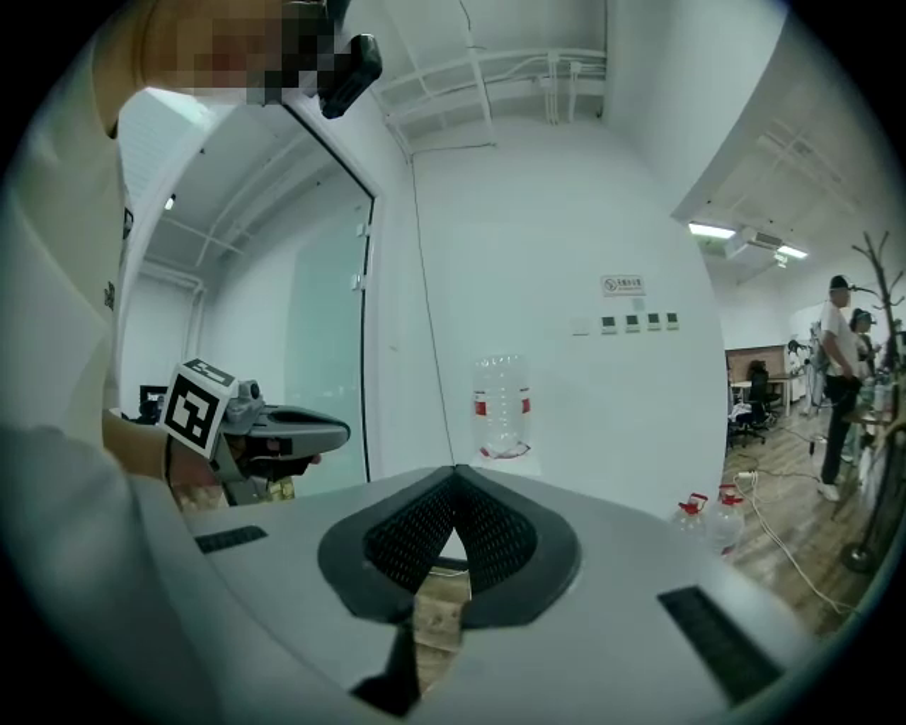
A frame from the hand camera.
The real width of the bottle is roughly 23 centimetres.
